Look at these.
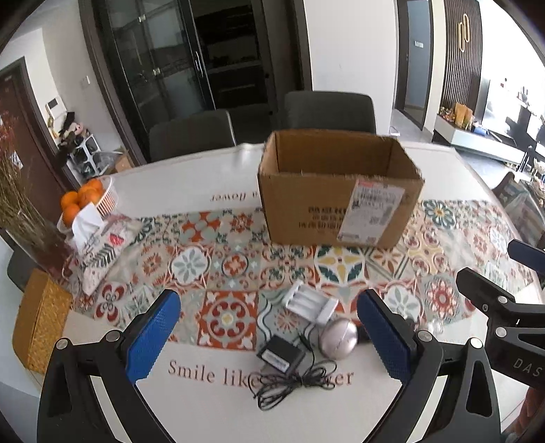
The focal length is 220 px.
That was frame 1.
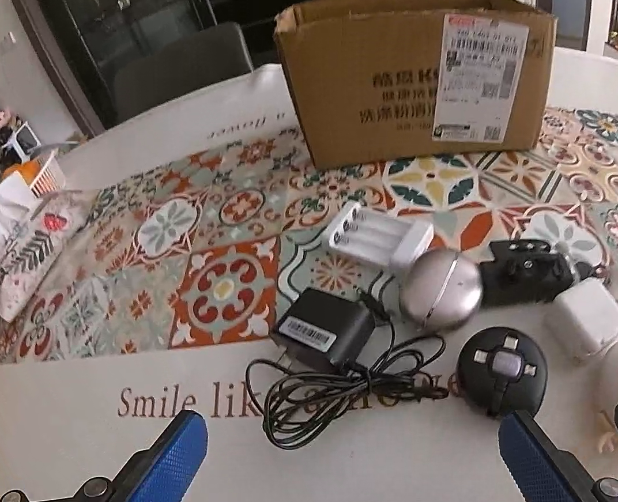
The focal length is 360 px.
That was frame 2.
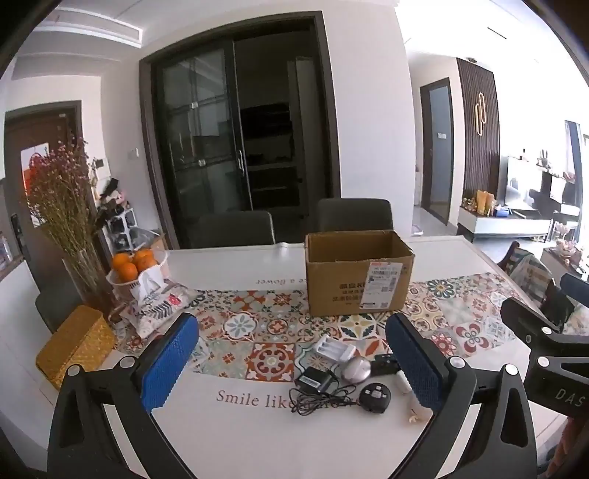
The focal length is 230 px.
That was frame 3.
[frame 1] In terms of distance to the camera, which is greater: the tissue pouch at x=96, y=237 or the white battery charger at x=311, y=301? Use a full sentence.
In terms of distance to the camera, between the tissue pouch at x=96, y=237 and the white battery charger at x=311, y=301 the larger belongs to the tissue pouch.
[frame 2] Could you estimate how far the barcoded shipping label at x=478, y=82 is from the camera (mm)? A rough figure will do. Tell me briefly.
The depth of the barcoded shipping label at x=478, y=82 is 260mm.
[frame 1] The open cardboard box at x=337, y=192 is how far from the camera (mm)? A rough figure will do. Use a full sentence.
Along the camera's viewing axis, the open cardboard box at x=337, y=192 is 282mm out.
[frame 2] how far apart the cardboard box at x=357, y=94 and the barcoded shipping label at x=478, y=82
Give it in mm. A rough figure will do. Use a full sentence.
Measured in 3D, the distance from the cardboard box at x=357, y=94 to the barcoded shipping label at x=478, y=82 is 107mm.
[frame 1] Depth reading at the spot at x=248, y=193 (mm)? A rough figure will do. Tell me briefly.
The depth of the spot at x=248, y=193 is 510mm.
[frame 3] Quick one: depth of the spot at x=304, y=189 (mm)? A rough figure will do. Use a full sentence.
The camera sees the spot at x=304, y=189 at a depth of 1886mm.
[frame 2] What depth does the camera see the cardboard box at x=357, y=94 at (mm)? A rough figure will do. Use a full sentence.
The cardboard box at x=357, y=94 lies at roughly 293mm from the camera.
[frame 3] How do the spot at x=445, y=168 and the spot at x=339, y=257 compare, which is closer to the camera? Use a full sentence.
Comparing the spot at x=445, y=168 and the spot at x=339, y=257, the smaller distance from the camera belongs to the spot at x=339, y=257.
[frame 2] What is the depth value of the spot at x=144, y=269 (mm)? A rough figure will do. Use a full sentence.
By my estimate, the spot at x=144, y=269 is 340mm from the camera.
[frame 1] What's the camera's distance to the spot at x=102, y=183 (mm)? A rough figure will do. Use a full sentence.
The estimated depth of the spot at x=102, y=183 from the camera is 587mm.
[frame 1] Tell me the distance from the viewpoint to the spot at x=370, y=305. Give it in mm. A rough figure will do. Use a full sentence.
Along the camera's viewing axis, the spot at x=370, y=305 is 92mm out.
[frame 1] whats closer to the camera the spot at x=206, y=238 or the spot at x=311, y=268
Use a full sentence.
Of the spot at x=206, y=238 and the spot at x=311, y=268, the shallower in depth is the spot at x=311, y=268.
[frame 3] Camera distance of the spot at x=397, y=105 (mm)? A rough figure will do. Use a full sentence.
From where the picture was taken, the spot at x=397, y=105 is about 1277mm away.
